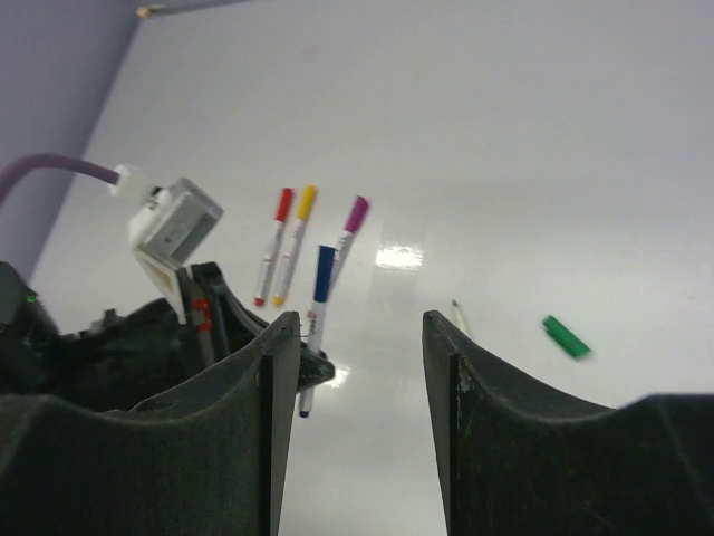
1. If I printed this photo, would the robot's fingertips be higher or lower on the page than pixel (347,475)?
higher
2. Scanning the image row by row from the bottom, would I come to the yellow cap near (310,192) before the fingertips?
no
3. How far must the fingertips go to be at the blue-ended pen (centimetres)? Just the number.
16.2
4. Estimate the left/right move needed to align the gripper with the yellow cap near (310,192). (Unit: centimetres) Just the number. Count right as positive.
-6.0
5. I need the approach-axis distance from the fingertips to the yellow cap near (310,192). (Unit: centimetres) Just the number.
30.7
